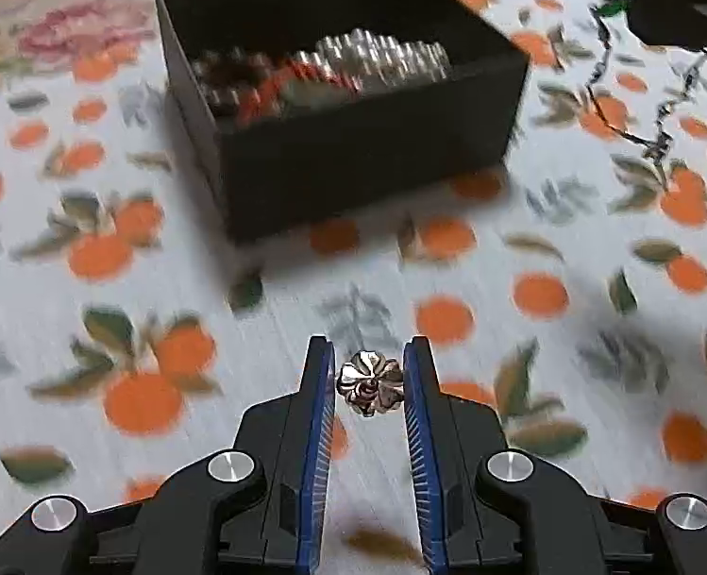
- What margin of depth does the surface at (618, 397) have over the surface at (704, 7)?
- About 6cm.
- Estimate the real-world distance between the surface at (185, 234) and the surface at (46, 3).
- About 111cm.
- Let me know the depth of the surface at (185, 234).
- About 22cm.
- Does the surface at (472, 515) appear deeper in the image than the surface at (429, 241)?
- No.
